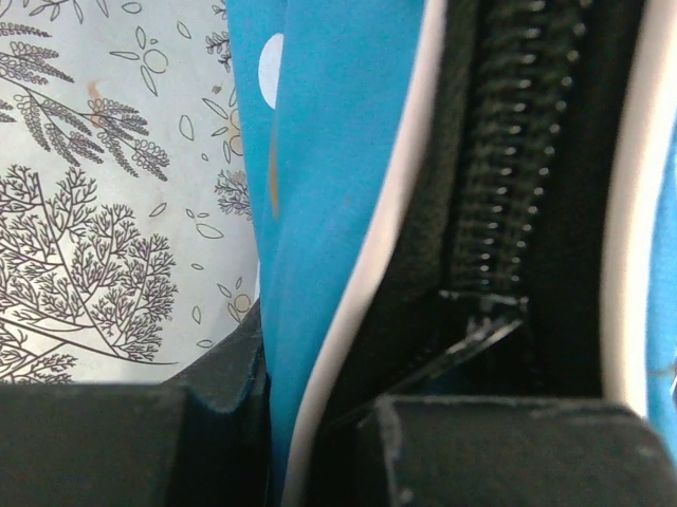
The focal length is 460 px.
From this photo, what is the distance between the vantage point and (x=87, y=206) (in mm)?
143

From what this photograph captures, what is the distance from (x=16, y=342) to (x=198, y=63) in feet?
0.370

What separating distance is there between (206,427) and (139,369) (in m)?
0.132

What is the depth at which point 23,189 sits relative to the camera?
0.430 ft

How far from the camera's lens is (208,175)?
0.551 feet

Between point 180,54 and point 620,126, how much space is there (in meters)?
0.147

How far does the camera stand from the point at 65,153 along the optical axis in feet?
0.451

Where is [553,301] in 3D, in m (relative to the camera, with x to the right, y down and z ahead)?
(0.029, 0.006, 0.063)

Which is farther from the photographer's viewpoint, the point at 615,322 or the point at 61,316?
the point at 61,316

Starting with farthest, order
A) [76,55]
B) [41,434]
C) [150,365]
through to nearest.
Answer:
1. [150,365]
2. [76,55]
3. [41,434]

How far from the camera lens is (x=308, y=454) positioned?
0.232ft

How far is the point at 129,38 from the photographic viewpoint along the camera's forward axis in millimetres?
147

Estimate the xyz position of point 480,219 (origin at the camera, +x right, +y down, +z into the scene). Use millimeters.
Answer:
(19, -5, 64)

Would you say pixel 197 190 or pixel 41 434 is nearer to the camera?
pixel 41 434

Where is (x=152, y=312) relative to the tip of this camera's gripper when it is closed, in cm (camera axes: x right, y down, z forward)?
(-5.2, 0.1, 1.0)

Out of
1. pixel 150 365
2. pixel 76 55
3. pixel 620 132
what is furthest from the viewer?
pixel 150 365

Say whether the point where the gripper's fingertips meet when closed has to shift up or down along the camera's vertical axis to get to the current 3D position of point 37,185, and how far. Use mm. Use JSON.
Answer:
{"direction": "up", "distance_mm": 42}

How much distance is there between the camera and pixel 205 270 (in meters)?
0.170

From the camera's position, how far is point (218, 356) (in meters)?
0.095

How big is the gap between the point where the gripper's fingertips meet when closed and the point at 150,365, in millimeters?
58

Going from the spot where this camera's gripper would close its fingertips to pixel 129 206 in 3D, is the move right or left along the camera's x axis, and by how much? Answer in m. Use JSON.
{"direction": "left", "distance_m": 0.057}

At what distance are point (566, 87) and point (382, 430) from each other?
0.046 meters

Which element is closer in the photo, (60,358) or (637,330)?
(637,330)

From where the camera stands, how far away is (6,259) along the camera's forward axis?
129 mm

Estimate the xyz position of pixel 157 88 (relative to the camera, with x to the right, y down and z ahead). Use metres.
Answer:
(-0.064, -0.058, 0.154)

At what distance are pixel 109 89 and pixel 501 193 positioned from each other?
0.445 ft

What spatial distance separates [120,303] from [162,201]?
0.127ft
